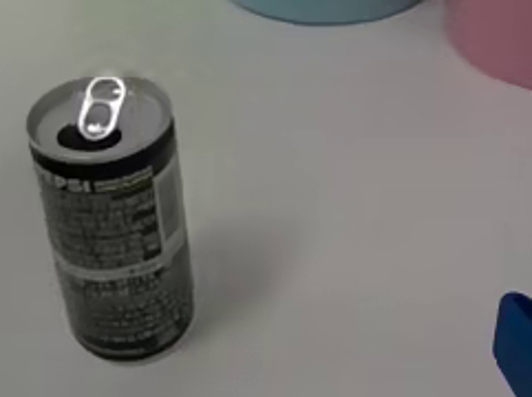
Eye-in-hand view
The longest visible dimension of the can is 113 mm.
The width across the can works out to 51 mm.
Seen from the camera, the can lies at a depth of 301 mm.
